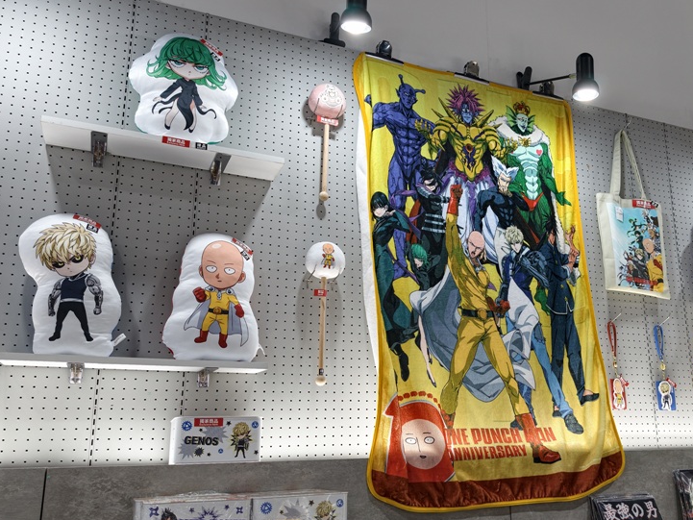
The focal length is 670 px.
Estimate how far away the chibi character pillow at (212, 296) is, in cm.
179.1
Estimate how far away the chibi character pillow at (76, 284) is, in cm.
164.9
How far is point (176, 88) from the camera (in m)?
1.796
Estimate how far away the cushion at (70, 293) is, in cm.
164.9
